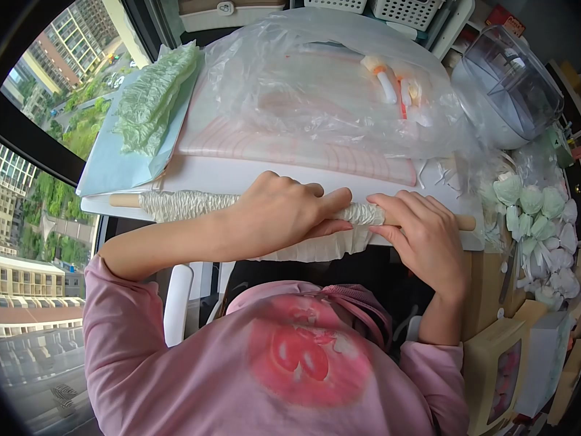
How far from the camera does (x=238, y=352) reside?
20.1 centimetres

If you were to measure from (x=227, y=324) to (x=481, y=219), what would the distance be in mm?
456

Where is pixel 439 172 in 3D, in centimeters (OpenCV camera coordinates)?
(26.2, -8.2, 32.4)

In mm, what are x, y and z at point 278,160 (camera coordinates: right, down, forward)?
(-18, -81, 309)

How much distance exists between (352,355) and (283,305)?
150mm

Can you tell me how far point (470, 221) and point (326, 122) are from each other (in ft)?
0.774

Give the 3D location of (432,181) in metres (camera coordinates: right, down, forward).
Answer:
(0.239, -0.063, 0.319)

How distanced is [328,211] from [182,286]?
366mm

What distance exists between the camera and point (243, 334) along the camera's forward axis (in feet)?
0.770

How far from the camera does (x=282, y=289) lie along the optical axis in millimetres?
464

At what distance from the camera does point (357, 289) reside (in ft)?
1.547

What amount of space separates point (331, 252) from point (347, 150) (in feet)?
0.503

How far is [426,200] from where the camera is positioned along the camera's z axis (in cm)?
20.8

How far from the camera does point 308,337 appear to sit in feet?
0.821

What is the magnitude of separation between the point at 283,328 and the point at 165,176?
0.284 m

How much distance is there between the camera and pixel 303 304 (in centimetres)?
35.7

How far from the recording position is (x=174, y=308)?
39.4cm

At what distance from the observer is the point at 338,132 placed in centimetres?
30.2
